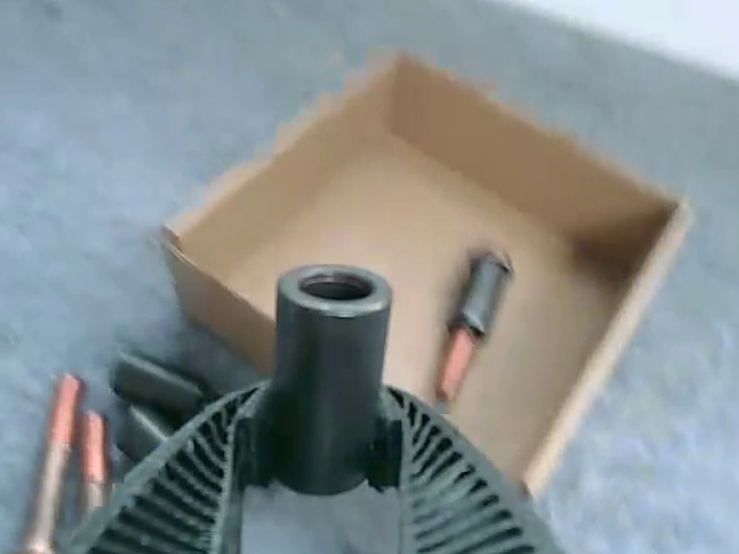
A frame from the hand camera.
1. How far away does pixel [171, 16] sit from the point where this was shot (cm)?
39.0 cm
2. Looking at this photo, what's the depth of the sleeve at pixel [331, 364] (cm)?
10.4 cm
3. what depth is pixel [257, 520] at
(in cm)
23.0 cm
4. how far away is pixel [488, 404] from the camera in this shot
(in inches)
10.5 in
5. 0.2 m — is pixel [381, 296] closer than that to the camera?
Yep
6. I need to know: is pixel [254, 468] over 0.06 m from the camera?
Yep
